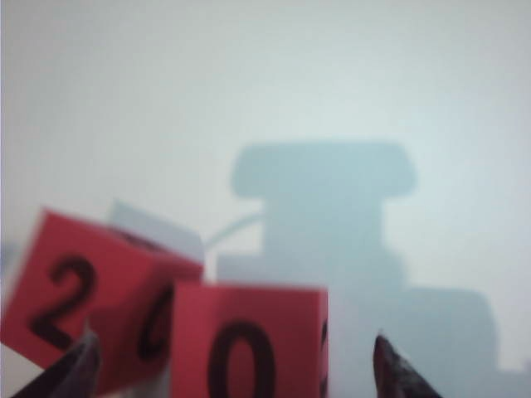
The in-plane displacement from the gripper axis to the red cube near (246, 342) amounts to 0.1 centimeters to the right and 2.2 centimeters down.
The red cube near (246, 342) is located 2.8 centimeters from the end effector's fingertips.
